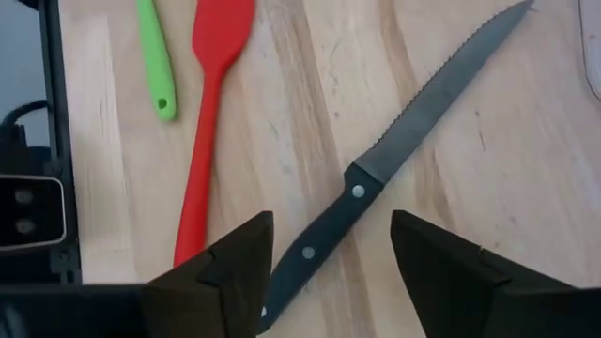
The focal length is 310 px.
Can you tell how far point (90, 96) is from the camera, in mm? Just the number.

216

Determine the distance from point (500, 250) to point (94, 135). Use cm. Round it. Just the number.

26

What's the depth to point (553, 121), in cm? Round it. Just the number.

14

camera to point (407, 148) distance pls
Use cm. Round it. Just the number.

15

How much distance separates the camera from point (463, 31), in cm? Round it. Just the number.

16

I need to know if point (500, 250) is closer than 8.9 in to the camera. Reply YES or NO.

YES

